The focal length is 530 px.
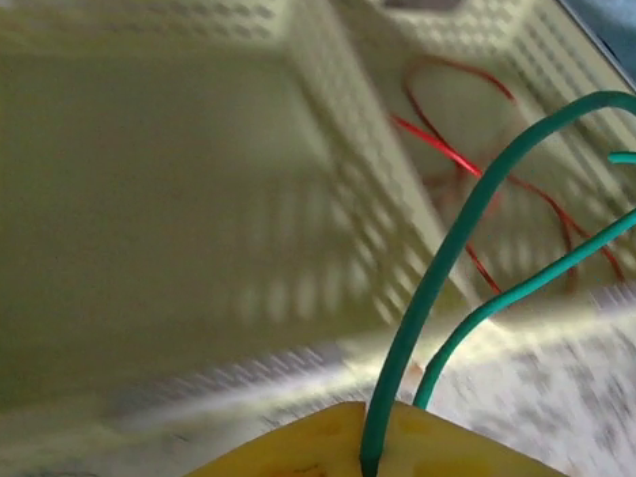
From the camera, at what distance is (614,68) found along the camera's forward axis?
0.371m

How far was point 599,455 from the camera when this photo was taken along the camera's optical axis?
0.281 meters

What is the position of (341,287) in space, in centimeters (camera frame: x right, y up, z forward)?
(1.4, -2.8, 30.4)

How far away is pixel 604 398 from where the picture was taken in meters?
0.303

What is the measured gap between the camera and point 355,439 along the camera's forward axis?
0.251ft

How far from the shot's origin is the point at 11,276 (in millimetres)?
270

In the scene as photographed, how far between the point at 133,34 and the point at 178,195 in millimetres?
130

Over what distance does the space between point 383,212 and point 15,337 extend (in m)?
0.186

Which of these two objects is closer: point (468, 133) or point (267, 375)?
point (267, 375)

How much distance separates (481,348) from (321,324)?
0.087m

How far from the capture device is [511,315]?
22.0 centimetres

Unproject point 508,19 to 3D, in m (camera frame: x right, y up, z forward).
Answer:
(0.165, 0.190, 0.443)

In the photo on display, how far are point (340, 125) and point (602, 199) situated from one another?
214 mm

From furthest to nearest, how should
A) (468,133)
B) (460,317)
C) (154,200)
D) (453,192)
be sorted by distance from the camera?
(468,133)
(453,192)
(154,200)
(460,317)

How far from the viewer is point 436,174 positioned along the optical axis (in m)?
0.379

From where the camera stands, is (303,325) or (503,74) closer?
(303,325)

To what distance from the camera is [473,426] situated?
27.7cm
